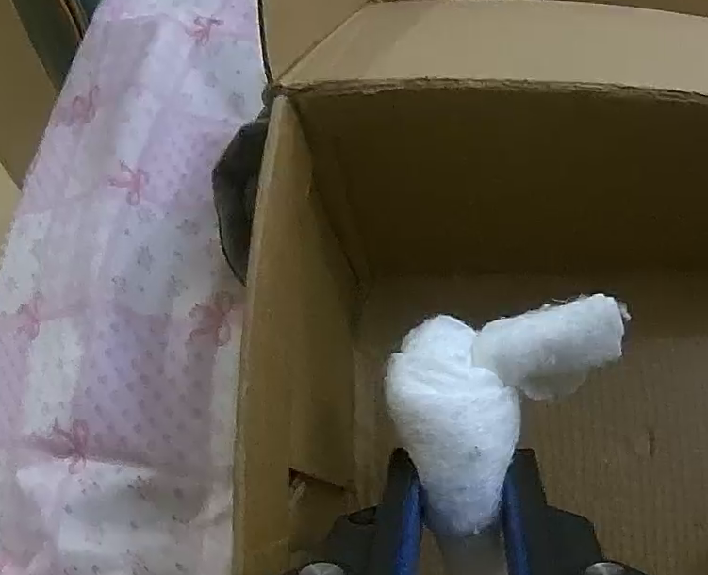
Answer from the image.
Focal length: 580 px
Q: The point at (510, 558) closer than 190 mm to the lens? Answer in JSON.
A: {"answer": true}
Q: Please tell me whether the point at (39, 433) or the point at (90, 194) is farther from the camera. Answer in JSON.
A: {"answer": "point at (90, 194)"}
Q: At what distance from the camera does the point at (45, 309) appear (millimetres)? Answer in JSON.
A: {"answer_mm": 269}
Q: Let me know the depth of the point at (582, 501). I need it in millimetres. Answer in JSON.
A: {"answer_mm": 176}
Q: Please tell me whether the point at (508, 30) or the point at (471, 106) is farther from the camera. Answer in JSON.
A: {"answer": "point at (508, 30)"}
